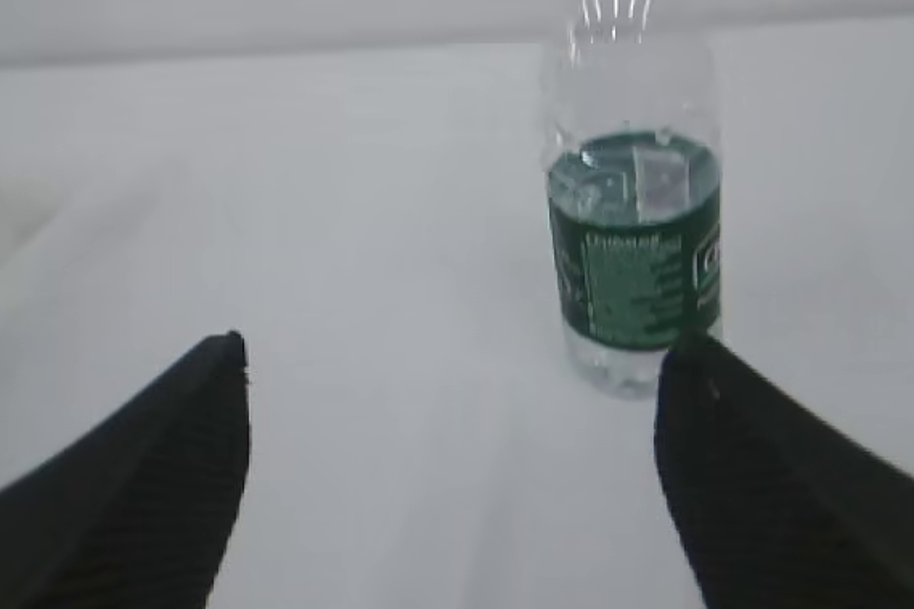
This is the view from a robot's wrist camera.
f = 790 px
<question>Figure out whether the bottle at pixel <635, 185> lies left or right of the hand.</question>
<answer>right</answer>
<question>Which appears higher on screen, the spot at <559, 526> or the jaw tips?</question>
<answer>the jaw tips</answer>
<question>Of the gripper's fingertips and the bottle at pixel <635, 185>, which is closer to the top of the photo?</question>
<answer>the bottle at pixel <635, 185></answer>
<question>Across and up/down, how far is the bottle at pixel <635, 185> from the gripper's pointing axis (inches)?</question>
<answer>right: 2.5 inches, down: 1.2 inches</answer>
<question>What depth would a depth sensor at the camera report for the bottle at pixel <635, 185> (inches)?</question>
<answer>10.1 inches</answer>
